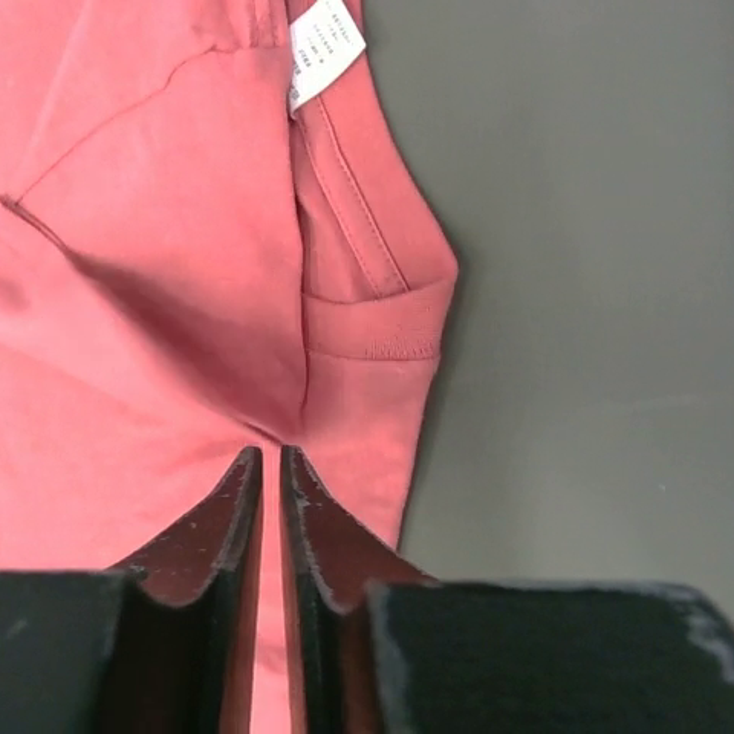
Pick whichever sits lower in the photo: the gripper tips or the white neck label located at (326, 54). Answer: the gripper tips
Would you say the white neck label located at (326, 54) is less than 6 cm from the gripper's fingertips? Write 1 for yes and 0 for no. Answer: 0
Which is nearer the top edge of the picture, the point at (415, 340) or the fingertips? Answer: the point at (415, 340)
